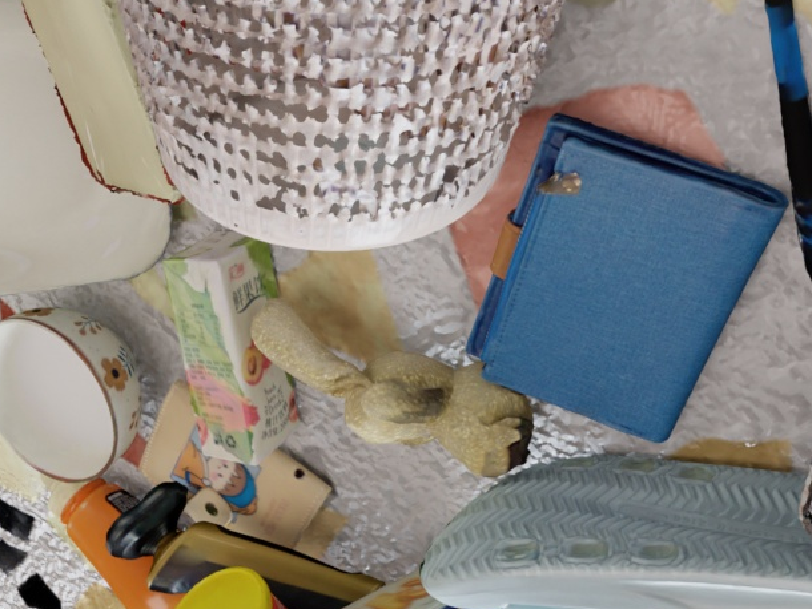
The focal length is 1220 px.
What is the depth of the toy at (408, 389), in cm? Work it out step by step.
Opposite edges: (249, 335), (533, 426)
True size ≈ 15.2 cm
Apparent size = √((533 - 249)² + (426 - 335)²) = 298 px
Distance from the camera = focal length × true size / apparent size = 1220 × 15.2 / 298 = 62.2 cm
